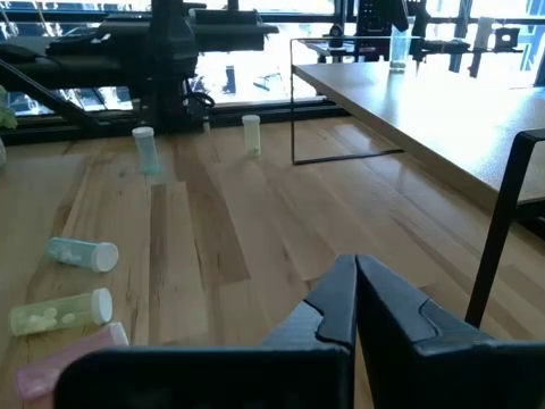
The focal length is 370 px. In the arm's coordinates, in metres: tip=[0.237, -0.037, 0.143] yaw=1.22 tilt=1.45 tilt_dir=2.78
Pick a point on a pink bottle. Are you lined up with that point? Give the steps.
Pink bottle: at (35, 376)
Spot straight below the gripper: below the picture
Offset right in the picture ~ -0.204 m
Offset up in the picture ~ 0.079 m
Picture right, in the arm's axes = (cos(yaw), sin(yaw)) = (cos(1.22), sin(1.22)) = (0.344, 0.939)
Picture up, in the arm's axes = (-sin(yaw), cos(yaw)) = (-0.939, 0.344)
Move = offset right * picture right + offset up * picture up = -0.204 * (0.344, 0.939) + 0.079 * (-0.939, 0.344) = (-0.144, -0.164) m
Target = tip + move = (0.237, -0.037) + (-0.144, -0.164) = (0.093, -0.201) m
Length of the move = sqrt((-0.144)**2 + (-0.164)**2) = 0.218 m
Lined up (within 0.02 m)? 0.218 >= 0.02, so no
